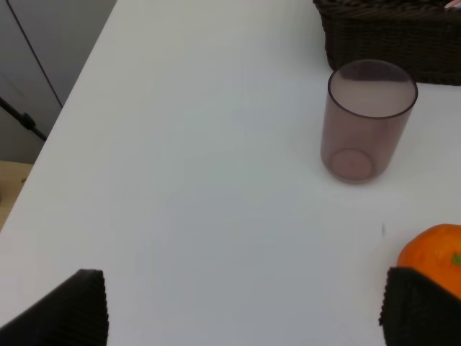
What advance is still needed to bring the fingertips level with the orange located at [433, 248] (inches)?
The orange located at [433, 248] is 6.8 in ahead.
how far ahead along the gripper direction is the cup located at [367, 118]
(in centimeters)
Close to 22.5 cm.
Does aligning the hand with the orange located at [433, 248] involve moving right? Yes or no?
Yes
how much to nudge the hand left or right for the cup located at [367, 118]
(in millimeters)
For the cup located at [367, 118]: 100 mm right.
